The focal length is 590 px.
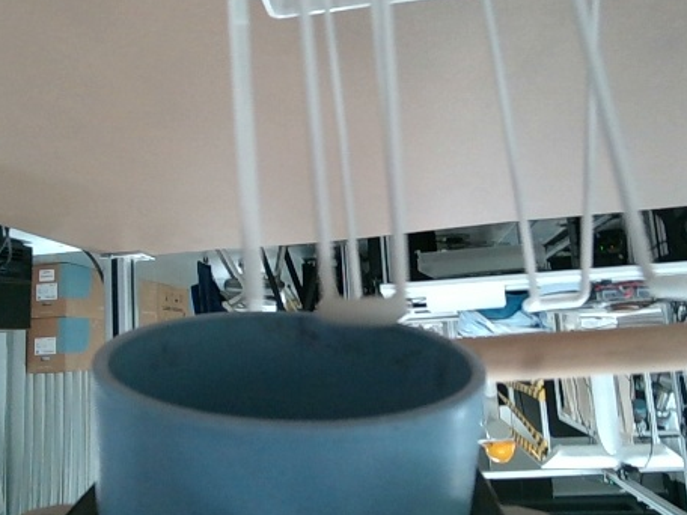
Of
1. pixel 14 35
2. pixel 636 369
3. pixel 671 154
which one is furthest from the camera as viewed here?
pixel 671 154

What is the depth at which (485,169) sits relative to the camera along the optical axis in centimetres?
57.7

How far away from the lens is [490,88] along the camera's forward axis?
15.62 inches

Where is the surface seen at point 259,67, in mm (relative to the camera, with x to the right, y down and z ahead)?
(-50, -113, 346)

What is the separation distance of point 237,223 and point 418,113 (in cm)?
35.9

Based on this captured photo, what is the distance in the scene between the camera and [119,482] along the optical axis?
91 mm

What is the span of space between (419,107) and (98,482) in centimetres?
36.6

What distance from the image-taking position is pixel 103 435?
0.094 m

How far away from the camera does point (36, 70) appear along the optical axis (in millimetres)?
331

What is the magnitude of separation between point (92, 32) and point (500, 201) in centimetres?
52.8

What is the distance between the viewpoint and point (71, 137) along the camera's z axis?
0.431 metres

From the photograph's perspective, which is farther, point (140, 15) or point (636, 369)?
point (140, 15)

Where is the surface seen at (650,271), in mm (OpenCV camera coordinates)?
(83, 4, 158)

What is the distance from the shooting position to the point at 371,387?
13.8 centimetres

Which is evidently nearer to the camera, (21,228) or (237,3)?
(237,3)

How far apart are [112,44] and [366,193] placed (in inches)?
14.20

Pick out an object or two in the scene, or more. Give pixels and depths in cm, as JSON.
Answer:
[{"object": "cup", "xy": [285, 470], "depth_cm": 8.1}, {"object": "wooden rod", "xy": [630, 348], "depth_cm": 16.3}]

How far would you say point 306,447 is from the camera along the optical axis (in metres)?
0.082
